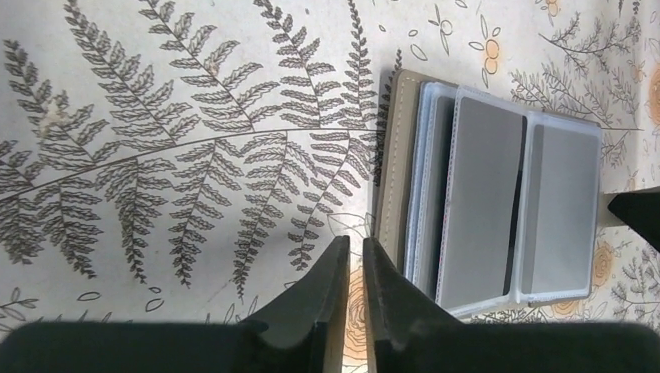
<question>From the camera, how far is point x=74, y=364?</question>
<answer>Roughly 33 mm.</answer>
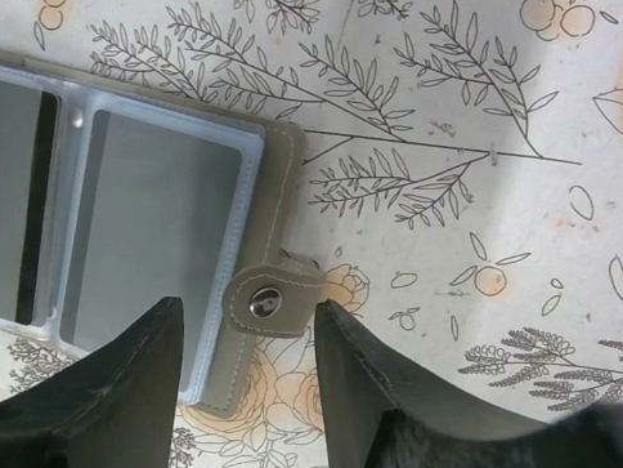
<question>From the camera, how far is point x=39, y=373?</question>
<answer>Roughly 210 mm.</answer>
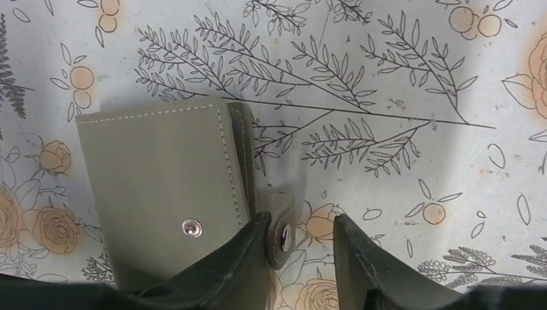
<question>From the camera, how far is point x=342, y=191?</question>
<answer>Roughly 162 mm.</answer>
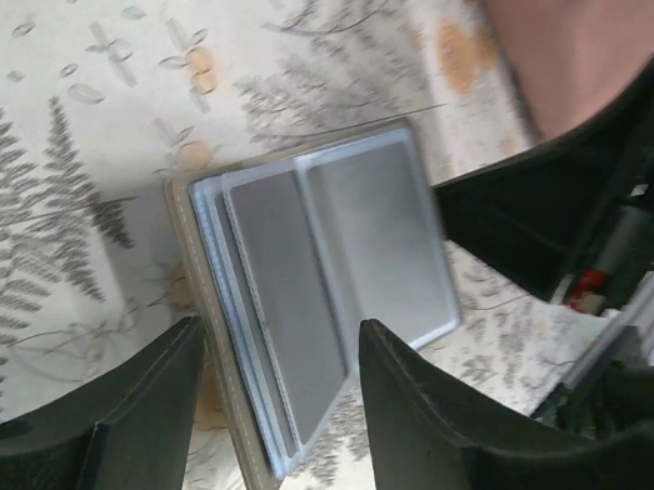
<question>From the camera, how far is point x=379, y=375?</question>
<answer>Roughly 120 mm.</answer>
